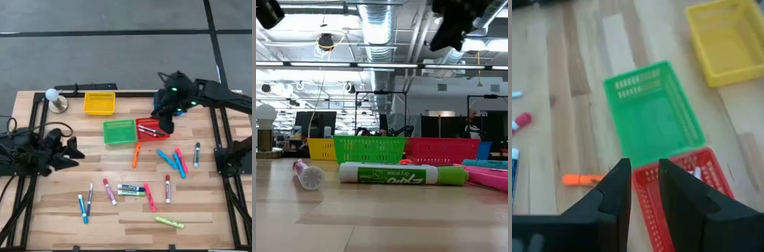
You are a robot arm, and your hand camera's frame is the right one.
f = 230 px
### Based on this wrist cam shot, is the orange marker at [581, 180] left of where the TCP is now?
yes

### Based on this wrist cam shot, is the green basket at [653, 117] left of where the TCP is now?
no

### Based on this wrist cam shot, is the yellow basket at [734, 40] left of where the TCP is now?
no

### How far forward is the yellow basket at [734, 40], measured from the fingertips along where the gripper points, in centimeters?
The yellow basket at [734, 40]: 36.1 cm.

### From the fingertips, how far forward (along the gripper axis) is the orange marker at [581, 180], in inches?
I'd say 8.2 in.

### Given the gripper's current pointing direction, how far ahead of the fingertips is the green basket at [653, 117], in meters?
Roughly 0.278 m ahead of the tips.

